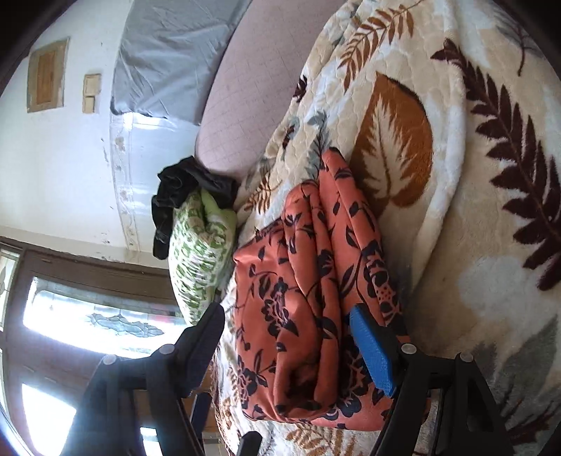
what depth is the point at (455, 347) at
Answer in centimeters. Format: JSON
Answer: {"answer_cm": 9.4}
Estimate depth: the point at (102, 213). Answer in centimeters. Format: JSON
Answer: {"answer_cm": 87.1}
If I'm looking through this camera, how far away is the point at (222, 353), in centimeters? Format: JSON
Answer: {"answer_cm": 64.4}
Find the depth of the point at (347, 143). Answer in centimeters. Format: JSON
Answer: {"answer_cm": 22.6}
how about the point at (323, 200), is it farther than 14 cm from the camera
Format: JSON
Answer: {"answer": true}
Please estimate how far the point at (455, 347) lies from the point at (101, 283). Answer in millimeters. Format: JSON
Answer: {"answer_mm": 1554}
